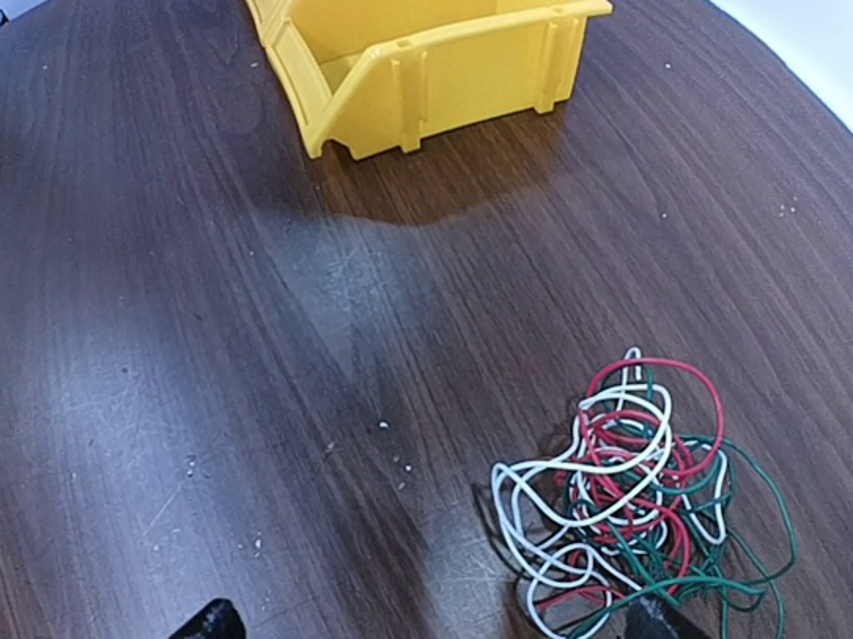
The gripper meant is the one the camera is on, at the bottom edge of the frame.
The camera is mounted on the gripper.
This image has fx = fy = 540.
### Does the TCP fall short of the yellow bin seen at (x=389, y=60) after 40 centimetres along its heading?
no

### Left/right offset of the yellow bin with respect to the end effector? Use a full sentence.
With respect to the gripper tips, the lateral displacement of the yellow bin is 2.0 centimetres to the left.

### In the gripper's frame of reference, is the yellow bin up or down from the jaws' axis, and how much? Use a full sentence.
In the eye-in-hand camera, the up/down gap between the gripper's aim and the yellow bin is 12.0 centimetres up.

